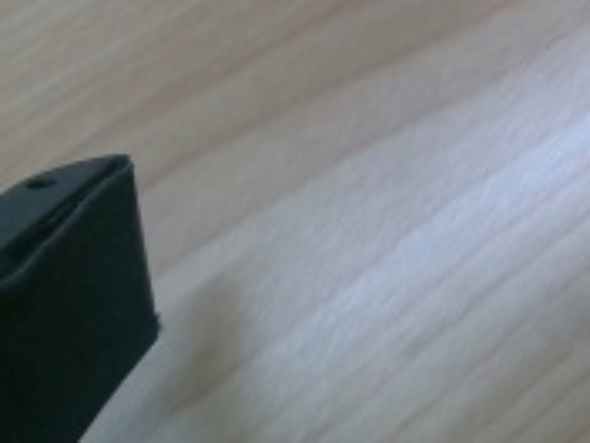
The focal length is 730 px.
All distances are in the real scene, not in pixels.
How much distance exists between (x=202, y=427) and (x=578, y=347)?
0.055 metres

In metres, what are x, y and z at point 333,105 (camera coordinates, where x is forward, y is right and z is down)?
(0.124, 0.007, -0.020)

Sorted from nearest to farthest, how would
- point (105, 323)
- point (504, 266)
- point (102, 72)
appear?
point (105, 323) < point (504, 266) < point (102, 72)

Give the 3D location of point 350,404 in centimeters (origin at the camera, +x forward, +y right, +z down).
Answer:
(10.6, 0.8, 2.6)

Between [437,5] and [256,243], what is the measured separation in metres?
0.053

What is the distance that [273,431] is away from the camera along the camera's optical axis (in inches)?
4.22

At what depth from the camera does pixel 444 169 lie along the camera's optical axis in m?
0.116

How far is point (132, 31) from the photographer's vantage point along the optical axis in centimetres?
13.6

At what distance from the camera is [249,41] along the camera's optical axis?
0.131 m

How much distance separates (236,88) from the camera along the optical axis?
128 millimetres

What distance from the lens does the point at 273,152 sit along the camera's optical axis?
0.403ft

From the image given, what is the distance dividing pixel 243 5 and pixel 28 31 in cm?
3.8

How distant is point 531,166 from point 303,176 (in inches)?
1.46

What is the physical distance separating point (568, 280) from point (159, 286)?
62 millimetres

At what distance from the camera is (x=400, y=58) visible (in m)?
0.125

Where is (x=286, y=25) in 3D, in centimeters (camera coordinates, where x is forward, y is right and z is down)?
(13.1, -0.1, -3.5)

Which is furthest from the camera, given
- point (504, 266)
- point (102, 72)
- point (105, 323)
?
point (102, 72)

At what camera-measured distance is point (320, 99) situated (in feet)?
0.409

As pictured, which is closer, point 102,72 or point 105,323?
point 105,323

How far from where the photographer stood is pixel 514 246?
0.360ft

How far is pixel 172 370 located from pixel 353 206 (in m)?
0.036

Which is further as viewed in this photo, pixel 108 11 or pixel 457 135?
pixel 108 11

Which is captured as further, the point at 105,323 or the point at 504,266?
the point at 504,266
